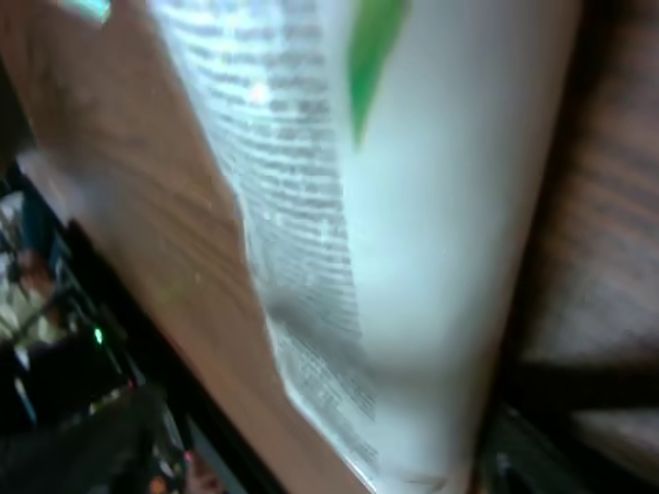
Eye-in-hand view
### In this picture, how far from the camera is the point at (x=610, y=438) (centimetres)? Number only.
8.0

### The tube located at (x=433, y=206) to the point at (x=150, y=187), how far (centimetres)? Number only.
17.8

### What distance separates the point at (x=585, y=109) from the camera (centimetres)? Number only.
6.0

